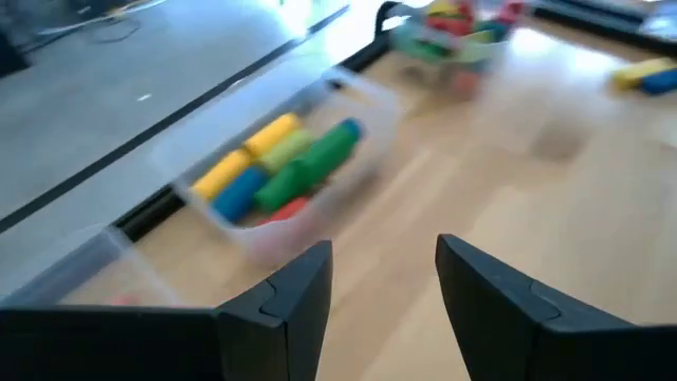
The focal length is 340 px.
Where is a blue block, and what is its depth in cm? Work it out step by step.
Pixel: (234, 202)
Opposite edges: (231, 182), (253, 203)
Apparent span = sqrt((253 - 231)^2 + (203 - 182)^2) = 30 px
Actual span ≈ 3.0 cm
Depth = focal length * actual span / apparent span = 340 * 3.0 / 30 = 34.0 cm
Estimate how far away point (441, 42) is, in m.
0.403
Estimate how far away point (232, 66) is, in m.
1.992
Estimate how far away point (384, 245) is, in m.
0.324
